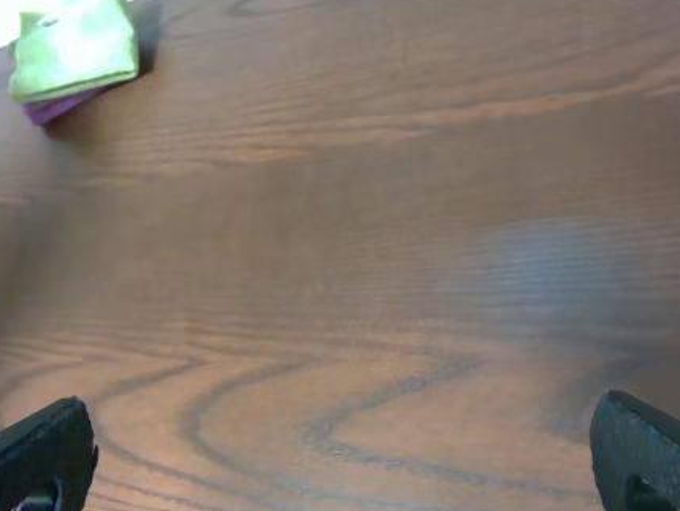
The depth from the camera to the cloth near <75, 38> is 23.6 inches.
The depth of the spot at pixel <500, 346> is 11.7 inches.
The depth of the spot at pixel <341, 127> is 17.0 inches.
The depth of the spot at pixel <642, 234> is 11.8 inches.
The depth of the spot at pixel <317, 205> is 15.8 inches.
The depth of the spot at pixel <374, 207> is 14.9 inches.
